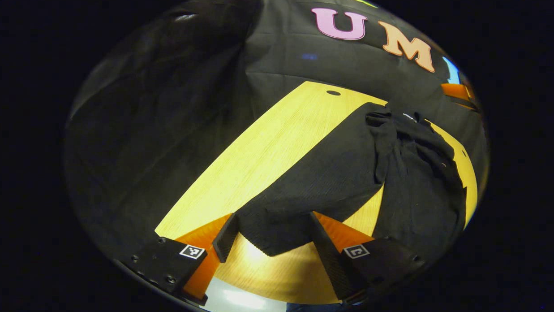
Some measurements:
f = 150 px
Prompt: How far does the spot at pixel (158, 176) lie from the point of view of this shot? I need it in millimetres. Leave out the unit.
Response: 375

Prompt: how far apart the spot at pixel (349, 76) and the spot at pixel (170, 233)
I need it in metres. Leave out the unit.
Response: 0.880

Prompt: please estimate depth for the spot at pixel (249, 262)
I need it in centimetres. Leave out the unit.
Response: 9.5

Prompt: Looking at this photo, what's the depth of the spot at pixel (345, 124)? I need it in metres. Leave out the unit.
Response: 0.250

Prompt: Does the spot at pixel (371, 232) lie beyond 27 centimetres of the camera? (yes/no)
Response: No

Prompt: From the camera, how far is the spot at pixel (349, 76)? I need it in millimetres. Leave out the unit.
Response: 554

